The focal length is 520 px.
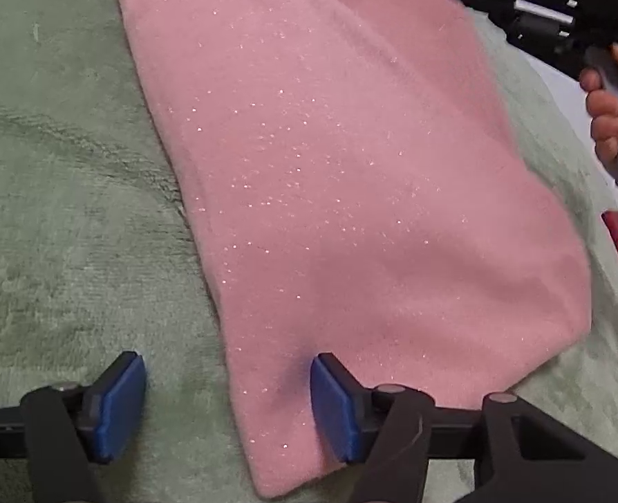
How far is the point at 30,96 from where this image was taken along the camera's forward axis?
167 mm

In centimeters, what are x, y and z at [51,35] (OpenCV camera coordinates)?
(-10.7, -9.3, 18.7)

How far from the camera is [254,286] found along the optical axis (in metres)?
0.157

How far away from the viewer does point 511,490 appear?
67 mm

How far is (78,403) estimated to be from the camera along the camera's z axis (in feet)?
0.314

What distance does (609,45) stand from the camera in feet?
0.892

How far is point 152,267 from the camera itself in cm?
17.0

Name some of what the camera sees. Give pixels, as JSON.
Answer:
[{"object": "folded pink garment", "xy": [336, 155]}]

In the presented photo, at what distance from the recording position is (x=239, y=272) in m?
0.157

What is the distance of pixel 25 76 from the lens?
0.557 feet
